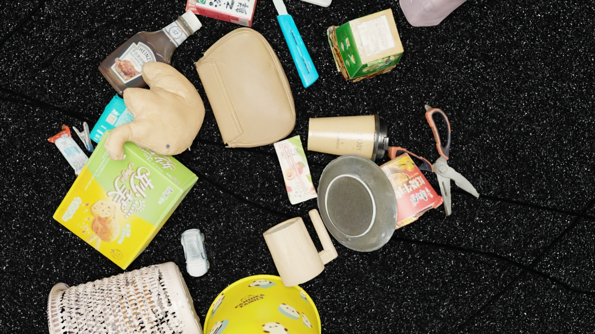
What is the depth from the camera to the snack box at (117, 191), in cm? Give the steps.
Opposite edges: (174, 158), (103, 255)
Real span across the line of sight ≈ 20.9 cm
Span in the image = √((174 − 103)² + (255 − 158)²) = 120 px
Focal length ≈ 430 px
Depth = focal length × real span / span in the image = 430 × 20.9 / 120 = 74.9 cm
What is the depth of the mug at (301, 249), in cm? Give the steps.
Opposite edges: (288, 219), (314, 277)
Real span across the line of sight ≈ 12.0 cm
Span in the image = √((314 − 288)² + (277 − 219)²) = 64 px
Depth = focal length × real span / span in the image = 430 × 12.0 / 64 = 80.6 cm
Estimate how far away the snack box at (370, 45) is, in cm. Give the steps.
Opposite edges: (333, 57), (399, 37)
Real span across the line of sight ≈ 12.6 cm
Span in the image = √((399 − 333)² + (57 − 37)²) = 69 px
Depth = focal length × real span / span in the image = 430 × 12.6 / 69 = 78.5 cm
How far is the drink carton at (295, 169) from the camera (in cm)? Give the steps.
Opposite edges: (285, 139), (303, 201)
Real span across the line of sight ≈ 12.3 cm
Span in the image = √((303 − 285)² + (201 − 139)²) = 65 px
Depth = focal length × real span / span in the image = 430 × 12.3 / 65 = 81.4 cm
